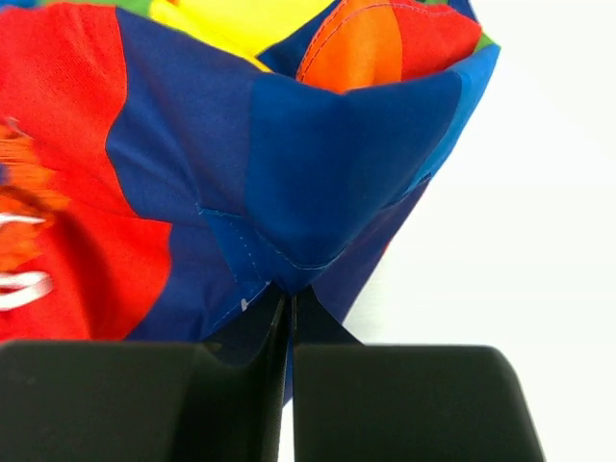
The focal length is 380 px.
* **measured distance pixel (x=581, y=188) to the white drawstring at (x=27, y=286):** 30 cm
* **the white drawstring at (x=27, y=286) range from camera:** 19 cm
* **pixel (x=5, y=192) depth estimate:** 18 cm
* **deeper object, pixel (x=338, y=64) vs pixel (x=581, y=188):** Pixel (x=581, y=188)
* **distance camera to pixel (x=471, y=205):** 22 cm
